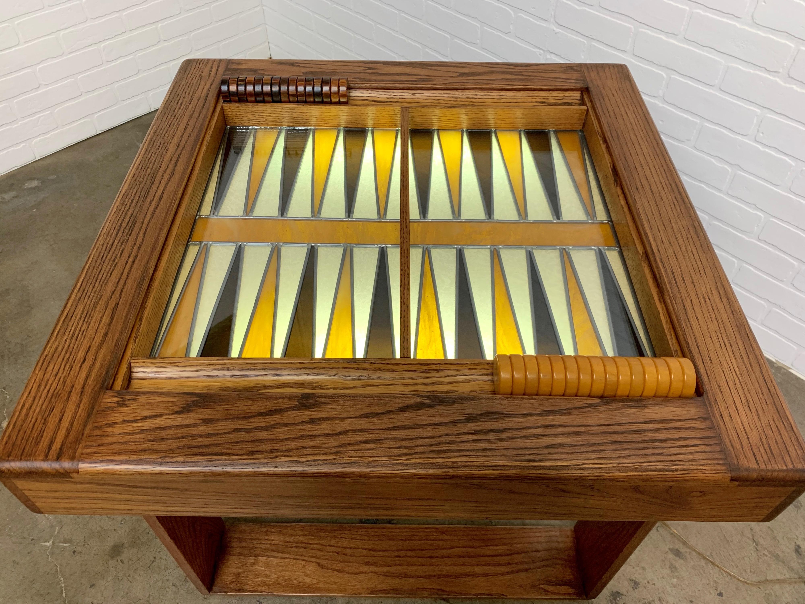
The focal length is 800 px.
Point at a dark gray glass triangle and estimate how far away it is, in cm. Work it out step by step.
Location: (381, 314)
Endpoints: (379, 358), (383, 247)
Apparent span = sqrt((383 - 379)**2 + (358 - 247)**2) = 111 px
Real span ~ 13.1 cm
Distance from the camera = focal length * real span / apparent span = 800 * 13.1 / 111 = 94.4 cm
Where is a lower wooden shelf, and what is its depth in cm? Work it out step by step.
Location: (398, 561)
Endpoints: (221, 558), (575, 565)
Apparent span = sqrt((575 - 221)**2 + (565 - 558)**2) = 354 px
Real span ~ 53.9 cm
Distance from the camera = focal length * real span / apparent span = 800 * 53.9 / 354 = 121.8 cm
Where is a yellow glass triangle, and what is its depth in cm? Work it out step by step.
Location: (184, 312)
Endpoints: (170, 356), (206, 245)
Apparent span = sqrt((206 - 170)**2 + (356 - 245)**2) = 117 px
Real span ~ 13.8 cm
Distance from the camera = focal length * real span / apparent span = 800 * 13.8 / 117 = 94.4 cm
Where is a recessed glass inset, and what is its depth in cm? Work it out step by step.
Location: (346, 248)
Endpoints: (185, 252), (620, 252)
Apparent span = 620 - 185 = 435 px
Real span ~ 56.0 cm
Distance from the camera = focal length * real span / apparent span = 800 * 56.0 / 435 = 103.0 cm
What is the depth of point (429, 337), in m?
0.937
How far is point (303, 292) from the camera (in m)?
0.986
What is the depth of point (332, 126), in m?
1.220
